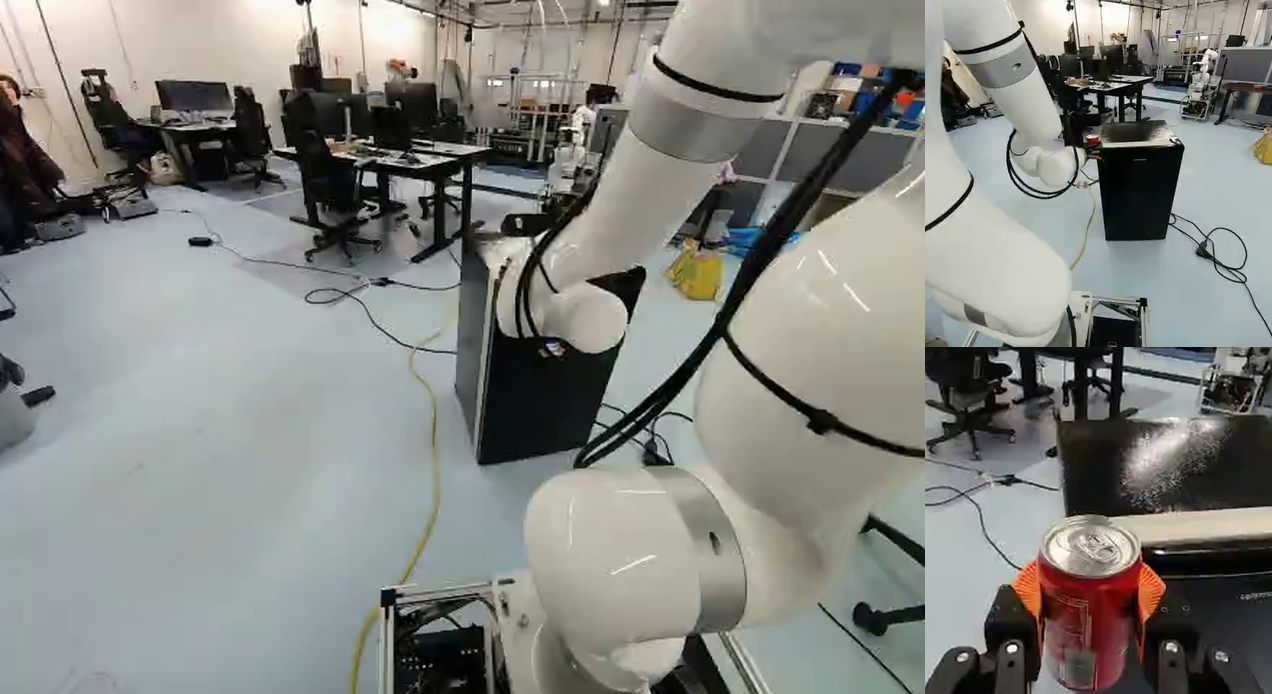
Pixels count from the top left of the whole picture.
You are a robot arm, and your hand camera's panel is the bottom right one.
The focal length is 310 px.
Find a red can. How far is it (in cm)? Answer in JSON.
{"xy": [1083, 620], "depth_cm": 16.8}
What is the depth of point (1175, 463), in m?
0.501
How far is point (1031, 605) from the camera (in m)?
0.152
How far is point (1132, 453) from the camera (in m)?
0.525
